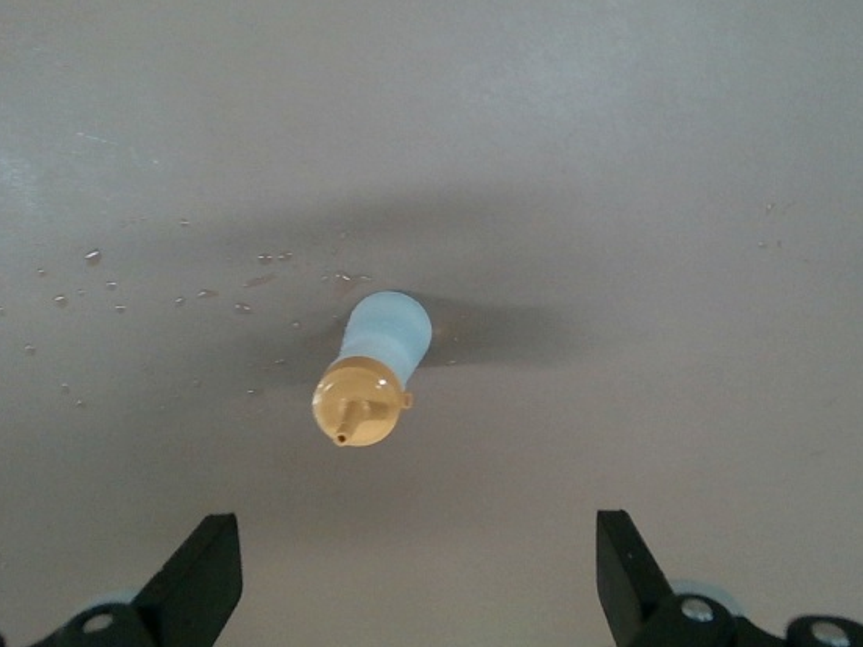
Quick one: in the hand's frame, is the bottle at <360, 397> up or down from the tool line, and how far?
Move the gripper 2.2 cm down.

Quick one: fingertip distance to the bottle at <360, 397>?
20.5 cm in a straight line.

